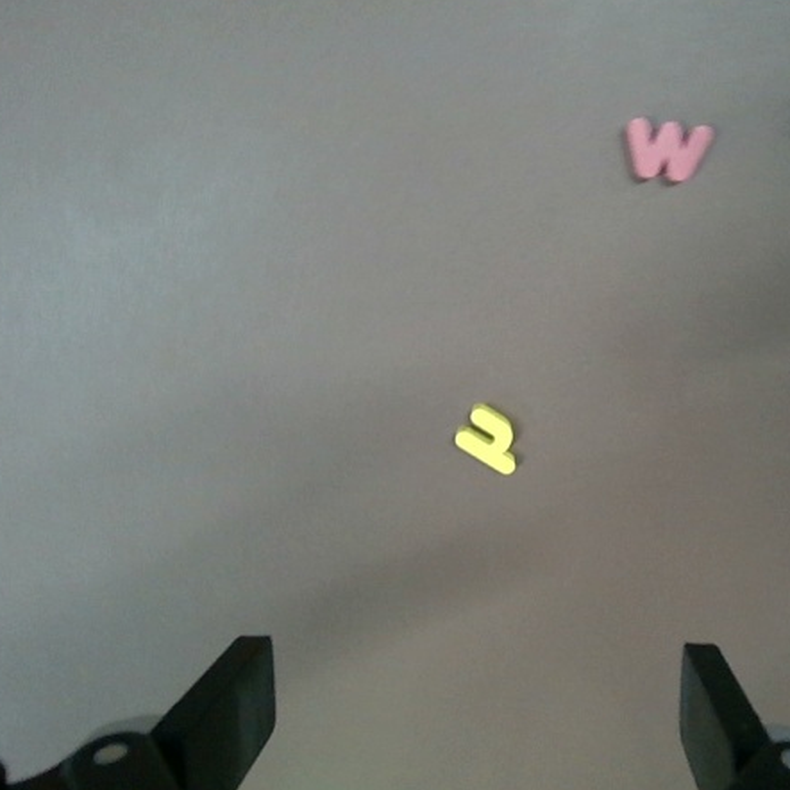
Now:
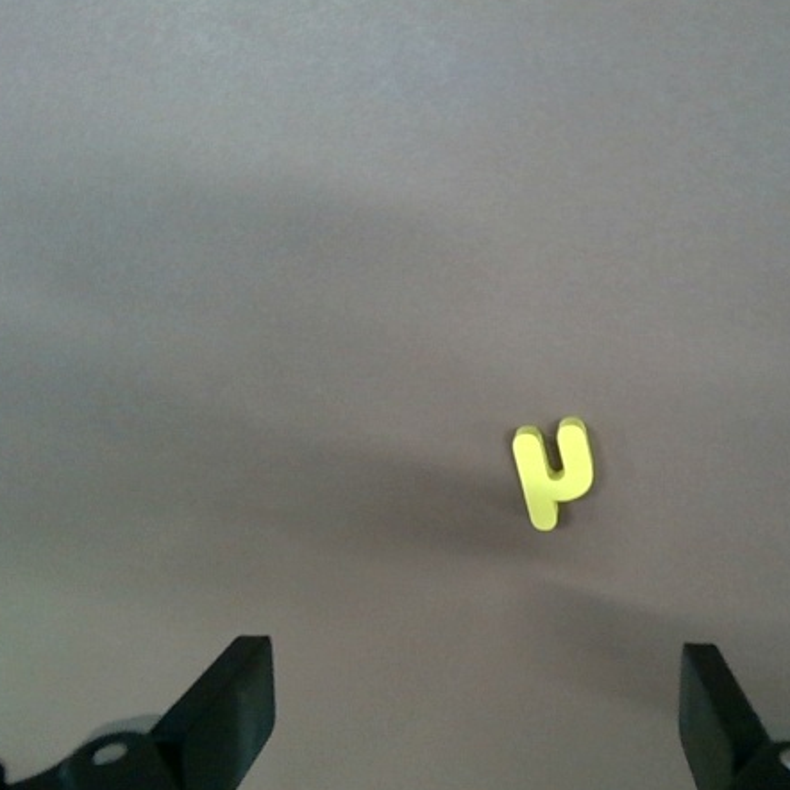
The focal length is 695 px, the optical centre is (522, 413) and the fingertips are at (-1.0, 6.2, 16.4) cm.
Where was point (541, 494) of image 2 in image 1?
[494, 455]
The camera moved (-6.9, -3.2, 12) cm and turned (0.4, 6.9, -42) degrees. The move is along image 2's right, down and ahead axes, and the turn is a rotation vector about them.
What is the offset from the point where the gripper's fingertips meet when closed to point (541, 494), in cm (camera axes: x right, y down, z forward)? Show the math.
In image 1: (494, 455)
Lens distortion: small
Without the rotation = (494, 455) rotated by (-0.4, -6.9, 42) degrees = (394, 400)
Parallax in x = 394 - 541 = -147 px
Pixels from centre = 394 - 522 = -128 px
Depth = (focal length × move right - pixels from centre × move ahead) / parallax = (695 × (-6.9) - (-128) × 12) / (-147) = (-4795.5 - (-1536)) / (-147) = -3259.5 / (-147) = 22.2 cm
Right of the camera = (x - centre x) × depth / focal length = (541 - 522) × 22.2 / 695 = 0.6 cm
Down from the camera = (y - centre y) × depth / focal length = (494 - 413) × 22.2 / 695 = 2.6 cm
Offset = (right, down, depth) - fingertips = (0.6, 2.6, 22.2) - (-1.0, 6.2, 16.4) = (1.6, -3.6, 5.8) cm
If I closed now, would that point be between the fingertips? no
